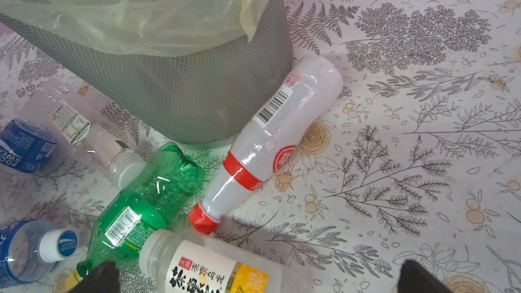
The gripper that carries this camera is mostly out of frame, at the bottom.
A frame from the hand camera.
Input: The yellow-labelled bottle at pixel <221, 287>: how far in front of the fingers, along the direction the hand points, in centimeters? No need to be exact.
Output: About 8 centimeters.
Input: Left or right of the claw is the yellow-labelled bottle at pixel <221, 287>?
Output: It's left for the yellow-labelled bottle at pixel <221, 287>.
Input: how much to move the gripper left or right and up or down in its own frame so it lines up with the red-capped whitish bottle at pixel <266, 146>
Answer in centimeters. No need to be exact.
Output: You'd move 1 centimeter right and 6 centimeters down.
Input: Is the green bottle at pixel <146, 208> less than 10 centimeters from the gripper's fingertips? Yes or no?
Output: No
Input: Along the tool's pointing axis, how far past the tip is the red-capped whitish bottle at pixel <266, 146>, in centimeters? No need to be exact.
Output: Estimated 18 centimeters.
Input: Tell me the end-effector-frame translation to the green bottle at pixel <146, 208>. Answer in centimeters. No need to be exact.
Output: Go 11 centimeters left, 12 centimeters down and 15 centimeters forward.
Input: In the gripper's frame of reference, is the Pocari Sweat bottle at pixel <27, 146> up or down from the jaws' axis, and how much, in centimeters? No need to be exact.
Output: Go 12 centimeters down.
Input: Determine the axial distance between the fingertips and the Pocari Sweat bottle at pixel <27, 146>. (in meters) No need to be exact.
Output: I'd say 0.27 meters.
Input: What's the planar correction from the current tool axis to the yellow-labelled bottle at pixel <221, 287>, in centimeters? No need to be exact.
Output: Shift 3 centimeters left and 13 centimeters down.
